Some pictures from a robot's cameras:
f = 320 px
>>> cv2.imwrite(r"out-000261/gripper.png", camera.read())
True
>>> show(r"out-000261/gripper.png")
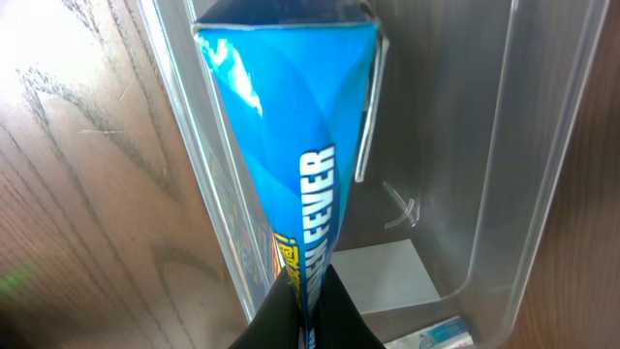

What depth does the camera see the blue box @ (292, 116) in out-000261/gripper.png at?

~5.7 cm

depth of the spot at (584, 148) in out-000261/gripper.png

~23.5 cm

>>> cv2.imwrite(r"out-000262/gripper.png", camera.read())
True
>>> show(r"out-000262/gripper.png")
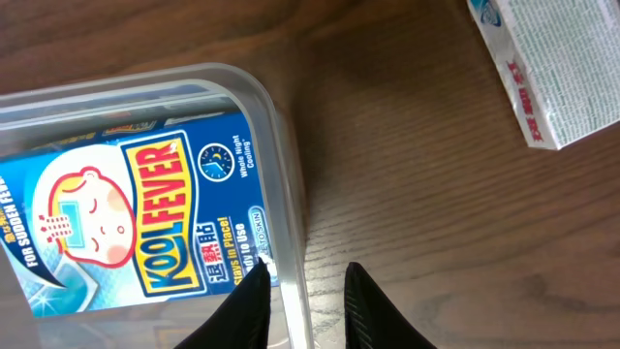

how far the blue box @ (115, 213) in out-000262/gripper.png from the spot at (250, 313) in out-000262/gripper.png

~15.3 cm

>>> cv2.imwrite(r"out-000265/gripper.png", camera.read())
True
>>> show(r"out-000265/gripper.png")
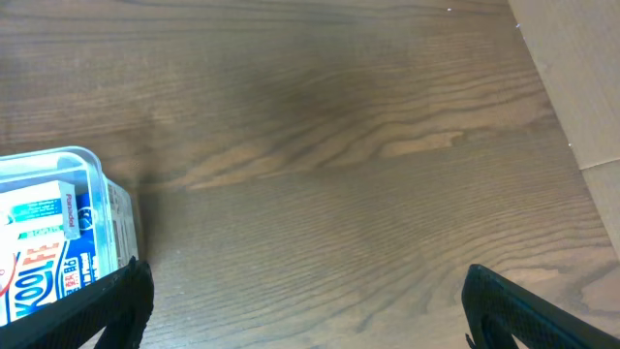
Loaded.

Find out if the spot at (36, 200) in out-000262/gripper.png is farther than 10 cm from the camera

yes

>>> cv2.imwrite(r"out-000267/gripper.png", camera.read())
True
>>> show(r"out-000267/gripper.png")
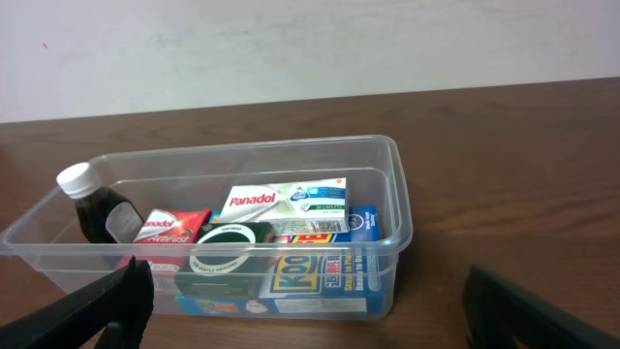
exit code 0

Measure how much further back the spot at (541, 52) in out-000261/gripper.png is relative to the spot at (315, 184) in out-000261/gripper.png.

~13.6 cm

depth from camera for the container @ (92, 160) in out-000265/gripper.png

~24.2 cm

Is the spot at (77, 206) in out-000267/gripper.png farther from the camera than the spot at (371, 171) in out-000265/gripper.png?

no

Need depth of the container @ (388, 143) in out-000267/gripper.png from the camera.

~27.3 cm

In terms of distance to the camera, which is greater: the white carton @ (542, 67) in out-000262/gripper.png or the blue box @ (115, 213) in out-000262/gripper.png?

the blue box

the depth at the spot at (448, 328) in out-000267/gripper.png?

~23.4 cm

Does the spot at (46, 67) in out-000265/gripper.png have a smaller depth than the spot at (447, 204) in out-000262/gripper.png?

no

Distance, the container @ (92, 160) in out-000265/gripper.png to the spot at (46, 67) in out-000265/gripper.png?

~19.5 cm

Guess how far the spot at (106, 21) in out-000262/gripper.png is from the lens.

~19.2 cm

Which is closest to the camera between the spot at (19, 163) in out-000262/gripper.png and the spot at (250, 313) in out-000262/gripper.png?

the spot at (250, 313) in out-000262/gripper.png

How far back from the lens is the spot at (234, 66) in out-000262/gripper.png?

~19.1 cm

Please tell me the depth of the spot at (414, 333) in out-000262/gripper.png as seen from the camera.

~5.8 cm

